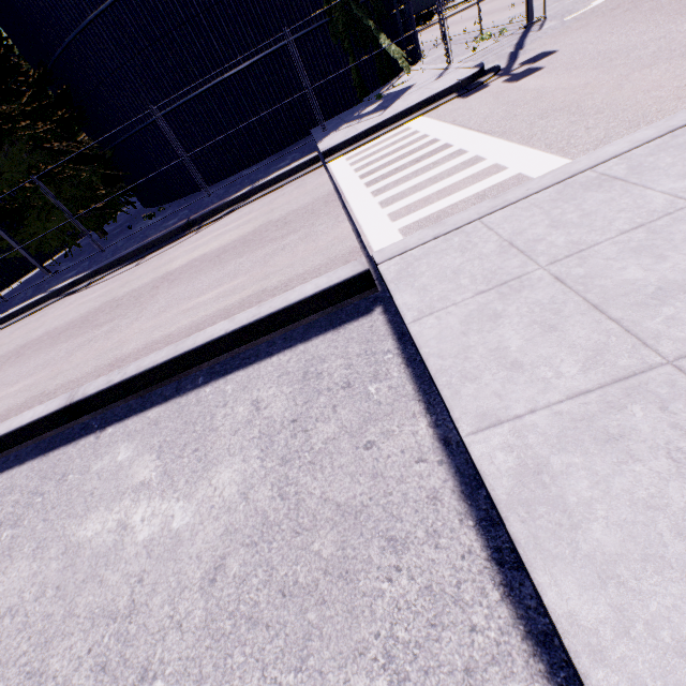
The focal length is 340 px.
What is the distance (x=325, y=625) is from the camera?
6.66 feet

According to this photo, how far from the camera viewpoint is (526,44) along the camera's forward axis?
10.5 meters

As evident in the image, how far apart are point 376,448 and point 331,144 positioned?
10.1 m

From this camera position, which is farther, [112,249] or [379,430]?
[112,249]

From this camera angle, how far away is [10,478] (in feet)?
16.1

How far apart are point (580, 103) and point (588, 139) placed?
169 cm

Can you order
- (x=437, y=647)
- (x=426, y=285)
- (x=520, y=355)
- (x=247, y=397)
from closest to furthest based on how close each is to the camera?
(x=437, y=647) → (x=520, y=355) → (x=426, y=285) → (x=247, y=397)

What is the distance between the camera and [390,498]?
2531 mm

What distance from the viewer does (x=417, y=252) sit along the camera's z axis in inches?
156

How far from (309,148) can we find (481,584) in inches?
527

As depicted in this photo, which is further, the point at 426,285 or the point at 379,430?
the point at 426,285

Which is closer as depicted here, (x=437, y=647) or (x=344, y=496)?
(x=437, y=647)

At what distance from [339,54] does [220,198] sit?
7581 millimetres

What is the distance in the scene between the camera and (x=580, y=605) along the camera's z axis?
4.71 ft

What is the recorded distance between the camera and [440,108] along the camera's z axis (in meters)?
9.30

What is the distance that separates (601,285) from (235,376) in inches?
156

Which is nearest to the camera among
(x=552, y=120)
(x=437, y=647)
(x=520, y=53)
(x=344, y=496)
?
(x=437, y=647)

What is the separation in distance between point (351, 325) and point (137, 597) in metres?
3.22

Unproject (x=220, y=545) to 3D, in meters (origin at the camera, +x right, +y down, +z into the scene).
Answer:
(-1.00, 1.64, 2.79)

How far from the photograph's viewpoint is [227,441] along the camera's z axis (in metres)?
3.68

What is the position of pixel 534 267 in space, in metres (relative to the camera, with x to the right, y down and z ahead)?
(1.68, -0.66, 3.00)

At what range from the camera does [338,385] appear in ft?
11.8

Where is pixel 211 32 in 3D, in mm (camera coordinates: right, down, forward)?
(-4555, -10764, 11898)
